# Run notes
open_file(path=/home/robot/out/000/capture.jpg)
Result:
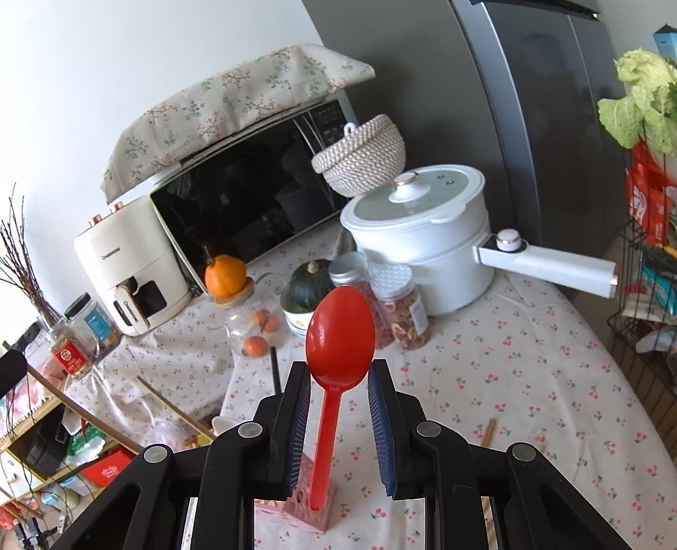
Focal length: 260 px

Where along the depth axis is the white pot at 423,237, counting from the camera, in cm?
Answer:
39.7 centimeters
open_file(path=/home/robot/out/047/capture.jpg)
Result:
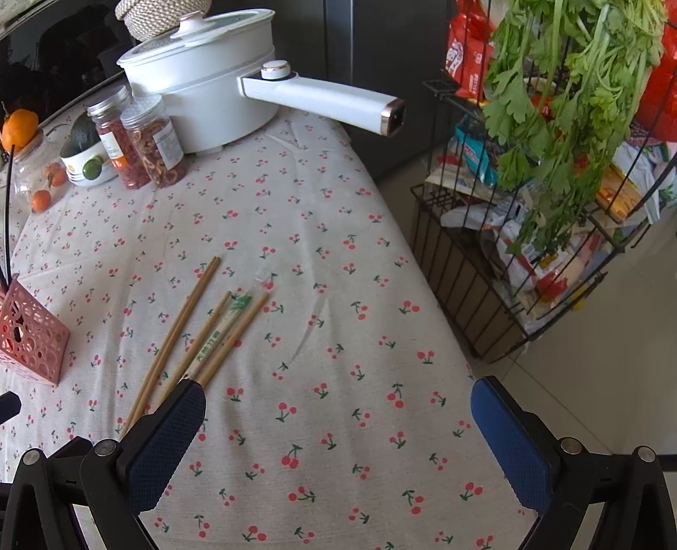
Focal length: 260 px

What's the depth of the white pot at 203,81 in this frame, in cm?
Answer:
29.9 centimeters
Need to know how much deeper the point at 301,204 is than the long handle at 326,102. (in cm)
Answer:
4.9 centimeters
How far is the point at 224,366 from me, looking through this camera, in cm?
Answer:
23.5 centimeters
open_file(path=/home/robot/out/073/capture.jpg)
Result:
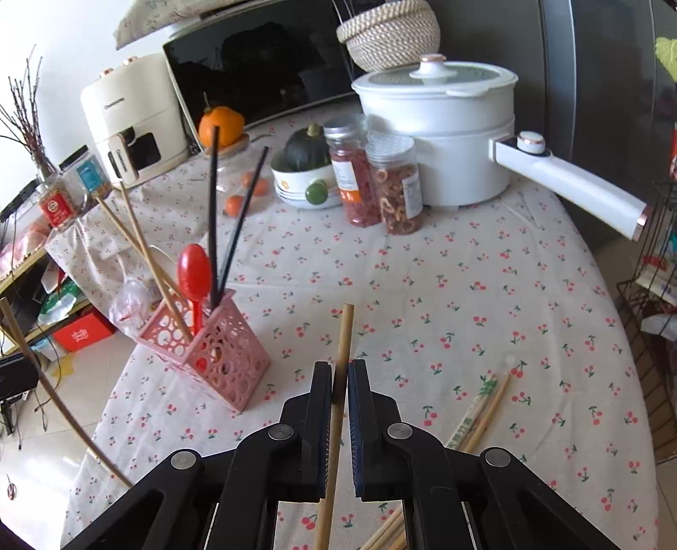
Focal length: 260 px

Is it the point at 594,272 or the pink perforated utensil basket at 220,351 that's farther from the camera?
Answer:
The point at 594,272
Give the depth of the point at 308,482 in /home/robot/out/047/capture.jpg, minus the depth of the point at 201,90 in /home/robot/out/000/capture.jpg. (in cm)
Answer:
-29.5 centimeters
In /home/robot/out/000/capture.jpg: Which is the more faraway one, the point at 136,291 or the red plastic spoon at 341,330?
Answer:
The point at 136,291
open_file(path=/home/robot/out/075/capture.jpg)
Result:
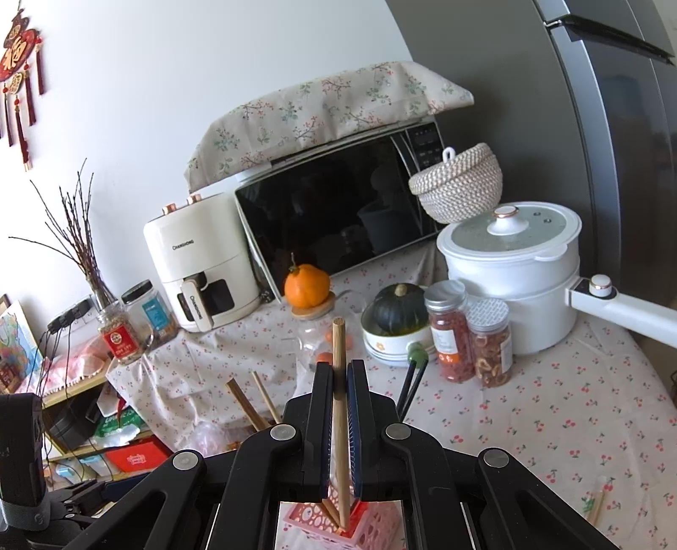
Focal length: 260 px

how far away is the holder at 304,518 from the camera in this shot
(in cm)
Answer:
24.1 centimeters
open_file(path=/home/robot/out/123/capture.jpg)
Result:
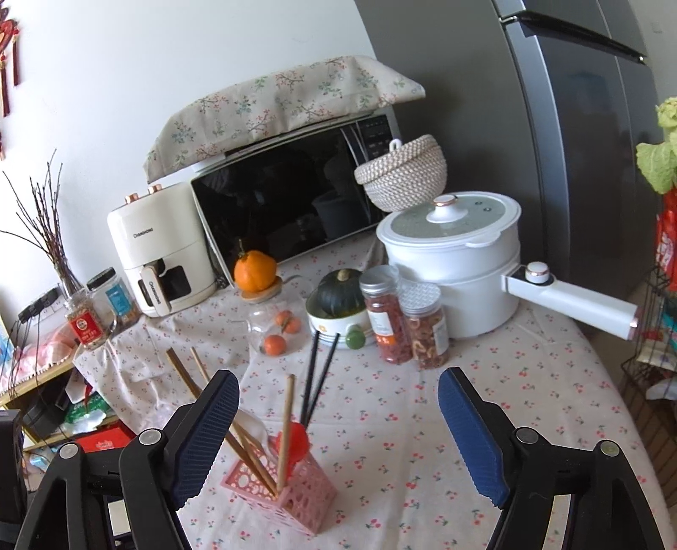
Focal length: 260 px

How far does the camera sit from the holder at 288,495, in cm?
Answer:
23.3 centimeters
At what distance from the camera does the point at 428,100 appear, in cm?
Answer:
72.2 centimeters
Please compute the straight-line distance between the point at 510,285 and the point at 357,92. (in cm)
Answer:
48.2 centimeters
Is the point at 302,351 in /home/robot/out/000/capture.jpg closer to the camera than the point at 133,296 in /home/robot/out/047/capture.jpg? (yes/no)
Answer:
No
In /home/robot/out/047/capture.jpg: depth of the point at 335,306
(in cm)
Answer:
26.4 centimeters
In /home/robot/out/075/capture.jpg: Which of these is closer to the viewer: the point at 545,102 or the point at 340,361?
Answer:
The point at 340,361
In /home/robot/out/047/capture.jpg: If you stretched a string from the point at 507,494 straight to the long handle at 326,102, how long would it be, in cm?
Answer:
38.8 centimeters
